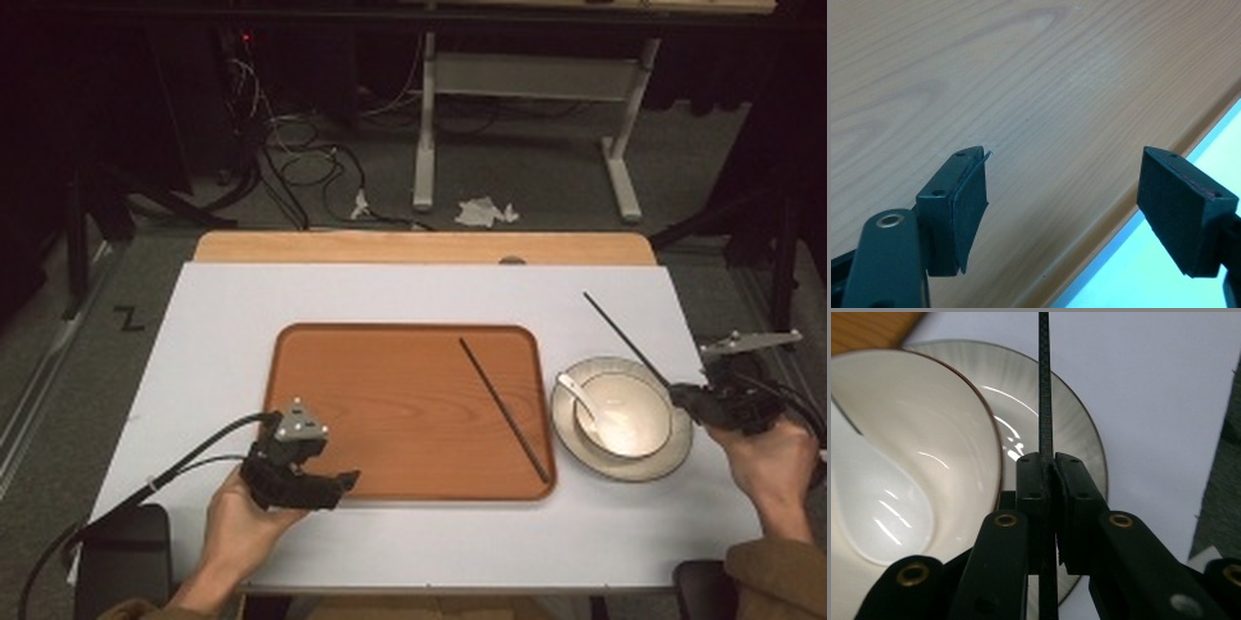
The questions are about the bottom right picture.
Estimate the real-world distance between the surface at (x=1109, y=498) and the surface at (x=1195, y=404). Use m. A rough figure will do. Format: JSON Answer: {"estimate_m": 0.10}
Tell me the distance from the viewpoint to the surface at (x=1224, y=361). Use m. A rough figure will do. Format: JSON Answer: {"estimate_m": 0.22}
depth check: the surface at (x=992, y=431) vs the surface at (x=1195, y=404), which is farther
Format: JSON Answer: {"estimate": "surface at (x=1195, y=404)"}
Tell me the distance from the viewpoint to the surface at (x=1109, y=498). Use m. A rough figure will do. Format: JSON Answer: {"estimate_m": 0.18}
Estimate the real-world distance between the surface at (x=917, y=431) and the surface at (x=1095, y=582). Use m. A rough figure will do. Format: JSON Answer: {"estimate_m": 0.13}
